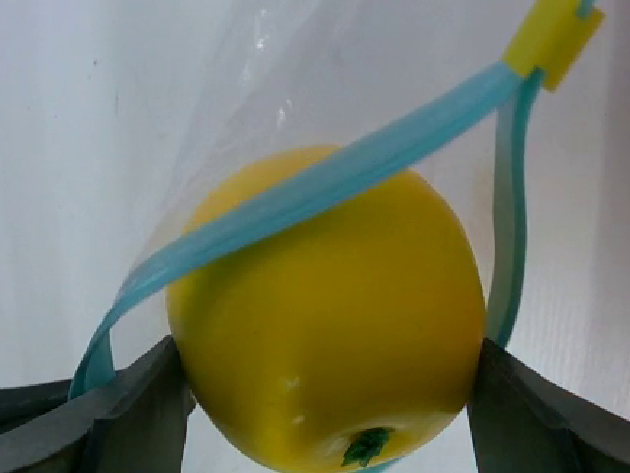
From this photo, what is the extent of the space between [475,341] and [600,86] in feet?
0.487

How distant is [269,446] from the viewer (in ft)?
0.390

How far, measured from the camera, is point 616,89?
8.64 inches

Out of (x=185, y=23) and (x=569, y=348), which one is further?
(x=185, y=23)

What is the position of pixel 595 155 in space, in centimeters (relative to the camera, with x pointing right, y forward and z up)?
(11.3, 22.7, 3.2)

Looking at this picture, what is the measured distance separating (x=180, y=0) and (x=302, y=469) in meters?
0.290

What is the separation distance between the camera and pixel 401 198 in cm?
12.5

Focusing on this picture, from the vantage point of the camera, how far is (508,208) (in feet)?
0.816

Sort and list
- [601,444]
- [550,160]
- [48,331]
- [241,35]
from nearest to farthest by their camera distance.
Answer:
[601,444] < [550,160] < [241,35] < [48,331]

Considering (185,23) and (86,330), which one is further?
(86,330)

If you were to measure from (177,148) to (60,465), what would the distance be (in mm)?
301

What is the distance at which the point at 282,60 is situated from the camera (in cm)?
30.3

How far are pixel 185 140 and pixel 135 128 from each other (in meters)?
0.044

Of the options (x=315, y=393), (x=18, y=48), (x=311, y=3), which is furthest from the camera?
(x=18, y=48)

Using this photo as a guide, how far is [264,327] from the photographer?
0.113 m

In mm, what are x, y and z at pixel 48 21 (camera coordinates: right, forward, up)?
(-181, 403, 146)

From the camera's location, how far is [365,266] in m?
0.115

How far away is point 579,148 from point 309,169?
5.99 inches

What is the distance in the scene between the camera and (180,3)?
0.335m

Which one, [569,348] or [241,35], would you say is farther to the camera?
[241,35]

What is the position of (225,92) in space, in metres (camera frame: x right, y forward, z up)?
(-0.050, 0.327, 0.080)

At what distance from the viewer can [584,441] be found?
7.7 centimetres

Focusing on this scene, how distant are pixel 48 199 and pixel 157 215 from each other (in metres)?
0.118
